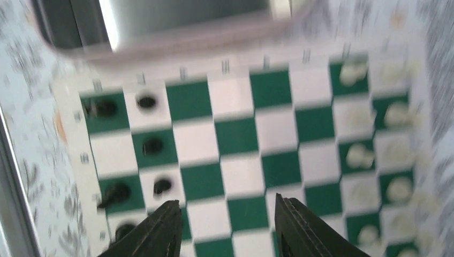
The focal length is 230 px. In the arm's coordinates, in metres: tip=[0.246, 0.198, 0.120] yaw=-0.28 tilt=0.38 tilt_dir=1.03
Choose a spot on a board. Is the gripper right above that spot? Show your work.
Board: at (240, 134)
Spot straight below the gripper: (221, 158)
Offset right in the image ~ 0.018 m
Offset up in the image ~ 0.022 m
Image right, in the arm's axes = (cos(yaw), sin(yaw)) = (cos(-0.28), sin(-0.28)) = (0.961, -0.276)
Image up, in the arm's axes = (-sin(yaw), cos(yaw)) = (0.276, 0.961)
Move = offset right * image right + offset up * image up = 0.018 * (0.961, -0.276) + 0.022 * (0.276, 0.961) = (0.023, 0.016) m
New position = tip + move = (0.246, 0.198) + (0.023, 0.016) = (0.269, 0.214) m
Length of the move = sqrt(0.023**2 + 0.016**2) = 0.028 m
Lined up (within 0.02 m)? 0.028 >= 0.02, so no
